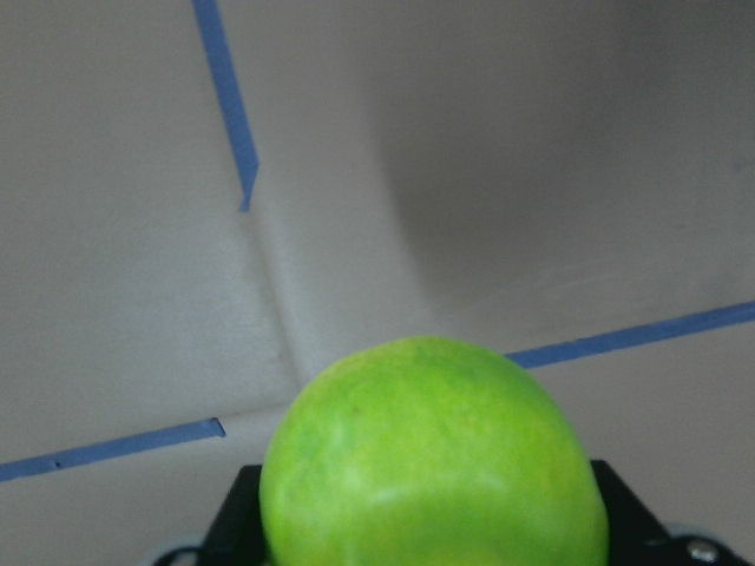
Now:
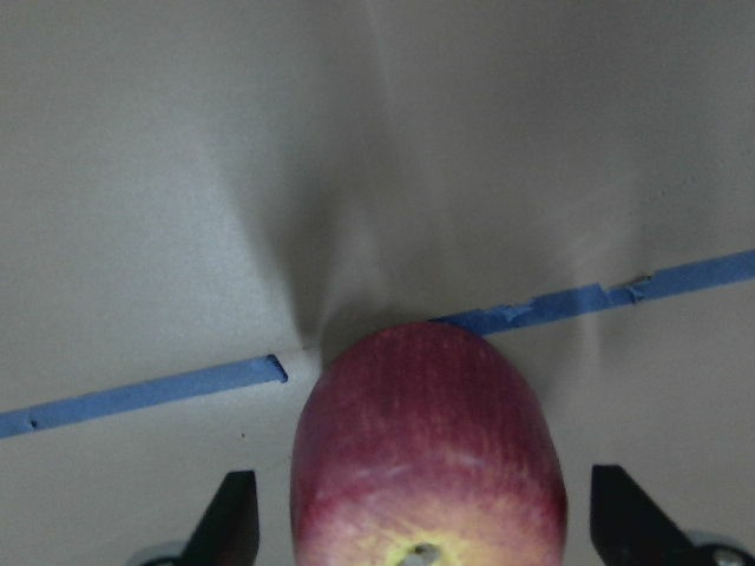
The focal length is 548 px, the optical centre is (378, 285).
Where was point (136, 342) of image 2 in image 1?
[129, 408]
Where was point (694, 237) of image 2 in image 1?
[473, 344]
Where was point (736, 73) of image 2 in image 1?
[477, 252]
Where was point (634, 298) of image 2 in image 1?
hidden
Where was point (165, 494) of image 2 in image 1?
[141, 520]
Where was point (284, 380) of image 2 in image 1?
[223, 435]
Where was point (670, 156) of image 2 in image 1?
[448, 296]
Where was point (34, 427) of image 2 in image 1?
[58, 467]
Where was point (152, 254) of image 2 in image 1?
[143, 351]
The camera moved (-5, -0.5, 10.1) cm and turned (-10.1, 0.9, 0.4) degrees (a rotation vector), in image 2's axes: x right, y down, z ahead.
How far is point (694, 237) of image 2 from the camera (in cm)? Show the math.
Match in image 1: (473, 344)
Lens distortion: small
Without the rotation = (473, 344) rotated by (10.1, -0.9, -0.4) degrees = (464, 246)
Parallax in x = 464 - 694 = -230 px
Pixels from centre = 464 - 378 = 86 px
Depth = (focal length · move right - pixels from centre · move ahead) / parallax = (548 · (-5) - 86 · 10.1) / (-230) = (-2740 - 868.6) / (-230) = -3608.6 / (-230) = 15.7 cm
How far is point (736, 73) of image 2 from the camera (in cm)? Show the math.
Match in image 1: (477, 252)
Lens distortion: small
Without the rotation = (477, 252) rotated by (10.1, -0.9, -0.4) degrees = (470, 153)
Parallax in x = 470 - 736 = -266 px
Pixels from centre = 470 - 378 = 92 px
Depth = (focal length · move right - pixels from centre · move ahead) / parallax = (548 · (-5) - 92 · 10.1) / (-266) = (-2740 - 929.2) / (-266) = -3669.2 / (-266) = 13.8 cm
